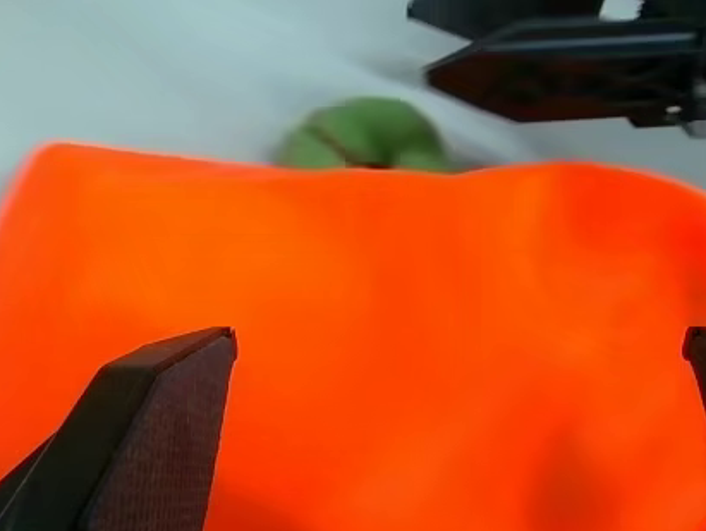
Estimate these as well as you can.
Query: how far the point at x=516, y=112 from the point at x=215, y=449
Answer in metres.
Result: Approximately 0.144 m.
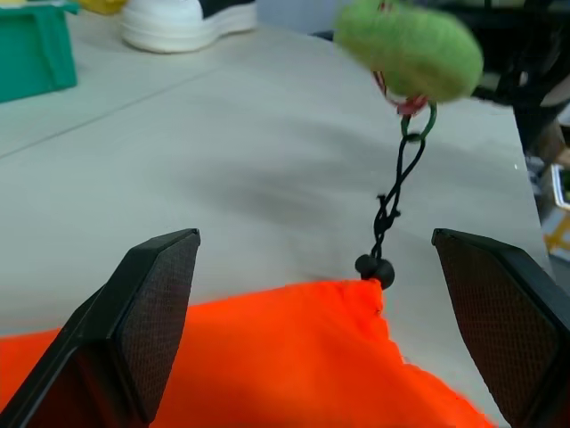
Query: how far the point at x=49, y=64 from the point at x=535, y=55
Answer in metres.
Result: Approximately 0.370 m.
